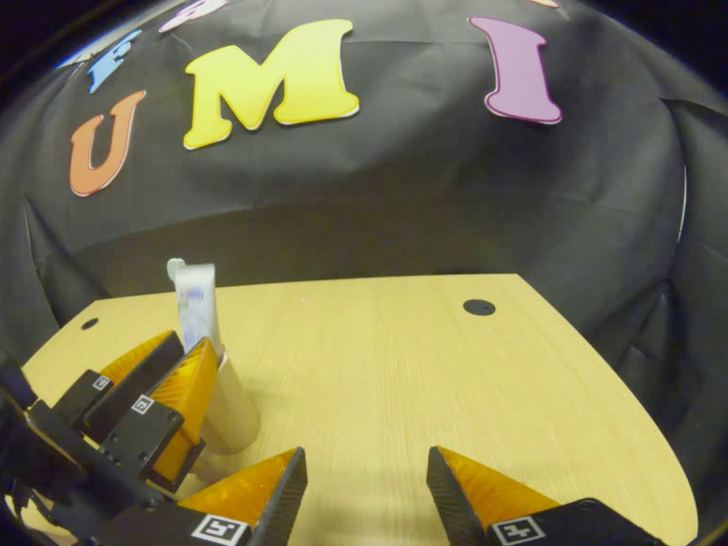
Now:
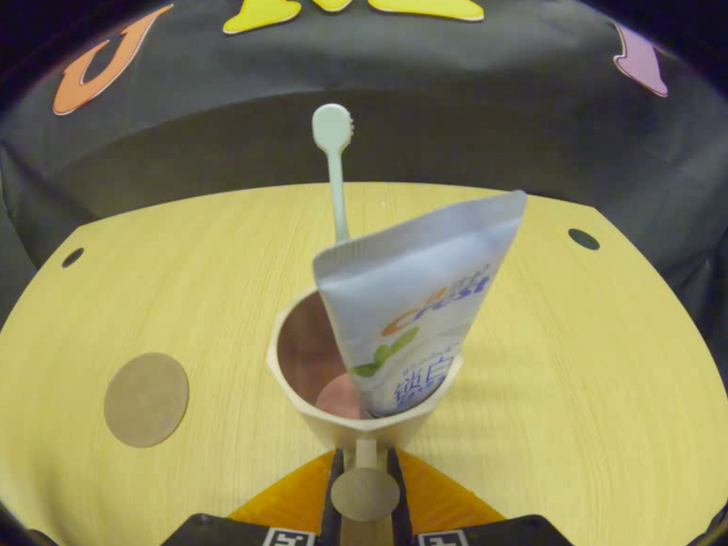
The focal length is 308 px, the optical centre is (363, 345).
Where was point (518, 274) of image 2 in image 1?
[380, 346]
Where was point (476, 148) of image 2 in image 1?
[383, 240]
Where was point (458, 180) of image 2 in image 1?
[375, 271]
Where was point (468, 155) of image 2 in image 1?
[377, 248]
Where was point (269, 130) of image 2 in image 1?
[224, 239]
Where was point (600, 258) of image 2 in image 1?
[491, 323]
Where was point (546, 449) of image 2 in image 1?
[336, 479]
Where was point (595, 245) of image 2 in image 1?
[490, 310]
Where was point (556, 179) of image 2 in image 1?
[467, 253]
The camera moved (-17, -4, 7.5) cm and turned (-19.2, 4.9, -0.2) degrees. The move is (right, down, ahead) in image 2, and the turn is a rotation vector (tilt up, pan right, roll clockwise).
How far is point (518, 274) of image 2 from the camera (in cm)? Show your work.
Same point in image 1: (380, 346)
Lens distortion: too large to triangulate
Estimated depth ≈ 28.2 cm
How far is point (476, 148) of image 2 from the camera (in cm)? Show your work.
Same point in image 1: (383, 240)
Lens distortion: too large to triangulate
Estimated depth ≈ 34.4 cm
